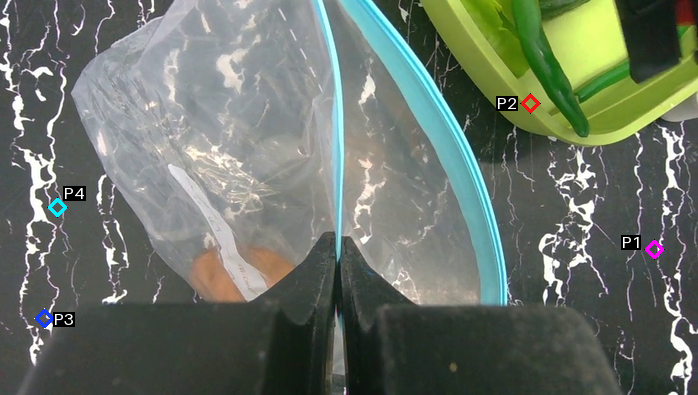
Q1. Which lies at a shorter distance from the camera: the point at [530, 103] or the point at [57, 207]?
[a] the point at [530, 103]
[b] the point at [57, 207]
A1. [a]

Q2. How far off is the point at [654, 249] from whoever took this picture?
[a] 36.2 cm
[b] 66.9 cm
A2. [a]

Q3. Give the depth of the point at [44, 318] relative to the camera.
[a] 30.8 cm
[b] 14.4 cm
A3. [a]

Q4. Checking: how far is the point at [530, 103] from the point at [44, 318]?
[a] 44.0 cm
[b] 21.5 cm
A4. [a]

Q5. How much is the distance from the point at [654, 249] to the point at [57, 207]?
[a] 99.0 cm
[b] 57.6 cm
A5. [b]

